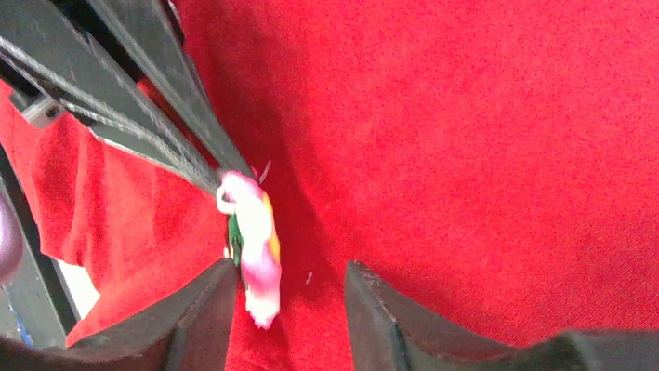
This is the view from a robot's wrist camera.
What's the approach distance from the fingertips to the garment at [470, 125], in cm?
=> 3.2
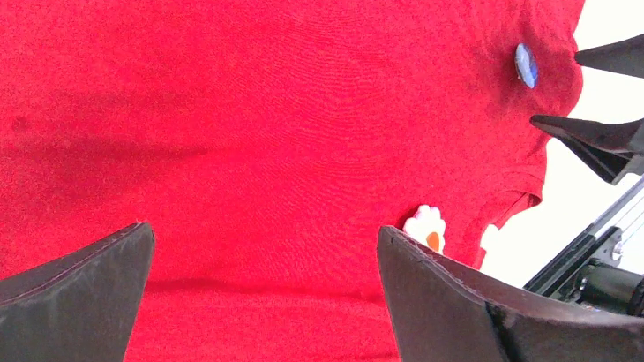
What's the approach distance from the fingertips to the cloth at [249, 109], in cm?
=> 10.7
